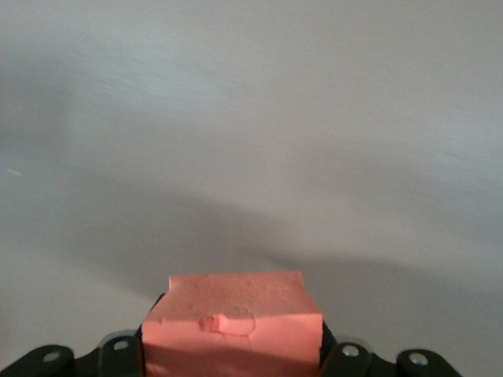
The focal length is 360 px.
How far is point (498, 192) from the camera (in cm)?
20.6
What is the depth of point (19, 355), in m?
0.276
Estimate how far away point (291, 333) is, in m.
0.119
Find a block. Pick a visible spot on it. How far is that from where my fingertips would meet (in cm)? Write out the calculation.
Where the fingertips would meet: pixel (237, 327), depth ≈ 16.4 cm
Block: pixel (233, 340), depth ≈ 11.7 cm
Forward = object depth − fingertip depth = 11.7 − 16.4 = -4.7 cm
Right of the fingertips ≈ 0.2 cm
Down from the fingertips ≈ -1.4 cm
Straight-line distance = √(forward² + right² + down²) = √((-4.7)² + 0.2² + (-1.4)²) = 4.9 cm
